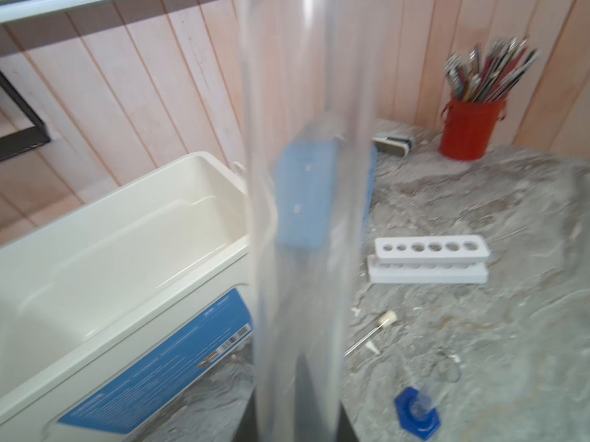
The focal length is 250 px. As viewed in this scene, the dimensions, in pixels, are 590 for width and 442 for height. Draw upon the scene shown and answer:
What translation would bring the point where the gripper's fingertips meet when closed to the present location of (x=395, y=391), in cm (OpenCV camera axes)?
(11.5, 12.8, 18.4)

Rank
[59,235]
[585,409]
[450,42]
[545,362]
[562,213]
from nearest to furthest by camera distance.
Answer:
[585,409] < [545,362] < [59,235] < [562,213] < [450,42]

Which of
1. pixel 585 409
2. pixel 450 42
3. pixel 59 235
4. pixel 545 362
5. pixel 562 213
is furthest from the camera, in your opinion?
pixel 450 42

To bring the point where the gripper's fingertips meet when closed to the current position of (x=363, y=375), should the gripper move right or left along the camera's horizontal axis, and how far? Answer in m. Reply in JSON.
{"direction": "right", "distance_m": 0.083}

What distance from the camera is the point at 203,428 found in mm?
283

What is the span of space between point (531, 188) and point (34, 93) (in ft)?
2.72

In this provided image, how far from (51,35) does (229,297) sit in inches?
17.46

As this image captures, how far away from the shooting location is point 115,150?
459 millimetres

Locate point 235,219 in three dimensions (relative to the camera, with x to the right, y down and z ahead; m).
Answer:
(-0.091, -0.001, 0.377)

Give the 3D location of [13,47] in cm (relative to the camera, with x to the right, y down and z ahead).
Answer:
(-38.7, -22.4, 34.3)

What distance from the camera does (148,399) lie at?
0.27m

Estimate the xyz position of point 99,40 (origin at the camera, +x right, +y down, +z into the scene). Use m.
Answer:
(-0.311, -0.269, 0.400)

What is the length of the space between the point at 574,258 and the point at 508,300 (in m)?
0.12

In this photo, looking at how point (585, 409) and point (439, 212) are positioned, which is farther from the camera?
point (439, 212)

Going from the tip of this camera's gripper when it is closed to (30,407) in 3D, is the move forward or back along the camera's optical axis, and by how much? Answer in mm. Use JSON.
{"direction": "forward", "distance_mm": 89}

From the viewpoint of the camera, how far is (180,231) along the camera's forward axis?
1.380 ft

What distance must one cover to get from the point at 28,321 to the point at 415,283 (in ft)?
1.74

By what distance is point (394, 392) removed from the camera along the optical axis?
27.7 centimetres

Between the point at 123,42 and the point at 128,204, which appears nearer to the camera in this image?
the point at 128,204

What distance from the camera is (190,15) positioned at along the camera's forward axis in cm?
47.1

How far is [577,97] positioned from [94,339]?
84.3 cm

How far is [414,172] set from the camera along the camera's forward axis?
1.781 ft

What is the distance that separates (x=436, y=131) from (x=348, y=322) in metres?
0.55

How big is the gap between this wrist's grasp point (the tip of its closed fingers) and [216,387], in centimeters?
28.0

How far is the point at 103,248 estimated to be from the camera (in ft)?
1.19

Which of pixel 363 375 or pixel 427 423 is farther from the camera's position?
pixel 363 375

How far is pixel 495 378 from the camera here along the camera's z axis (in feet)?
0.89
